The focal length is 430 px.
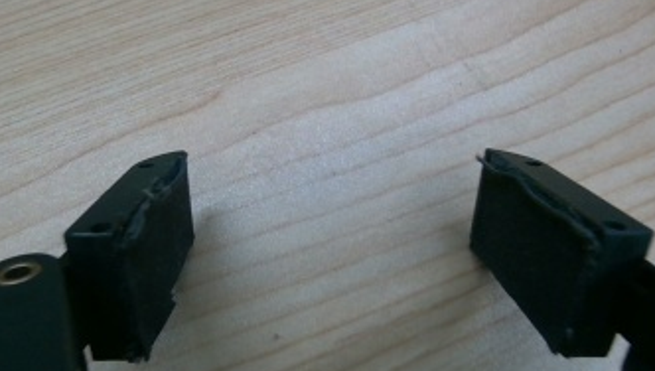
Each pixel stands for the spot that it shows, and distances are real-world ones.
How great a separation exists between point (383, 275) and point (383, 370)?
0.068 ft

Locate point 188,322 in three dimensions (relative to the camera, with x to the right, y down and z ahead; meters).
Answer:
(-0.031, 0.031, 0.094)

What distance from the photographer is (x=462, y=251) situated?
0.104 metres

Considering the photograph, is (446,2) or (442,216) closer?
(442,216)

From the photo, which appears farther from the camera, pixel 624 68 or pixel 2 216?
pixel 624 68

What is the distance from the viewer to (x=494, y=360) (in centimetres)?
9.4

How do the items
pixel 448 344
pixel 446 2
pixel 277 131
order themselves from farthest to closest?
pixel 446 2
pixel 277 131
pixel 448 344

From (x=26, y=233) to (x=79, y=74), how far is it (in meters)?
0.049

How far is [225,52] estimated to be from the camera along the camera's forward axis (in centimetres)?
12.6

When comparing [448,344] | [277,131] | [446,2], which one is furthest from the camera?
[446,2]

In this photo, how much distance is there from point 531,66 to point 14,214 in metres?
0.146

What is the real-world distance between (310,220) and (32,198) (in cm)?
7.1

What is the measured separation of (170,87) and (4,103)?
1.83 inches

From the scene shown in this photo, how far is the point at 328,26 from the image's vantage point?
0.131 metres

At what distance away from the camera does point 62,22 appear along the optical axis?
0.418 ft

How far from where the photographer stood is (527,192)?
0.078m

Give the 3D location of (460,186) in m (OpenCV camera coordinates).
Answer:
(0.034, 0.000, 0.111)

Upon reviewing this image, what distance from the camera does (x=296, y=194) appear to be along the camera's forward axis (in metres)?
0.108

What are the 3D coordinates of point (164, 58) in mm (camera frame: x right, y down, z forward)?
(-48, -37, 124)

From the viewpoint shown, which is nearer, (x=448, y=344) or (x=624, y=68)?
(x=448, y=344)

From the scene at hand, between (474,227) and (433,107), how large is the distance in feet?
0.120

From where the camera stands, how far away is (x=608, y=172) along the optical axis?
115 millimetres

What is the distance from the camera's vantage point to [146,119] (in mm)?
115
